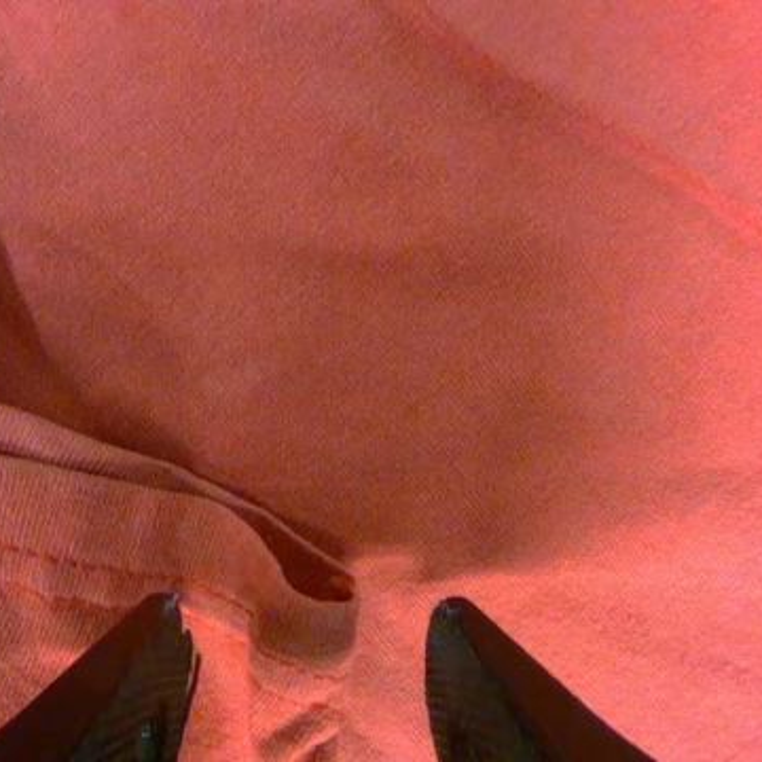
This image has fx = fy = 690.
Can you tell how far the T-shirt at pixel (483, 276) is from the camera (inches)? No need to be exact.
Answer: 4 inches
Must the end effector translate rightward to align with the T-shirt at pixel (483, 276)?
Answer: yes
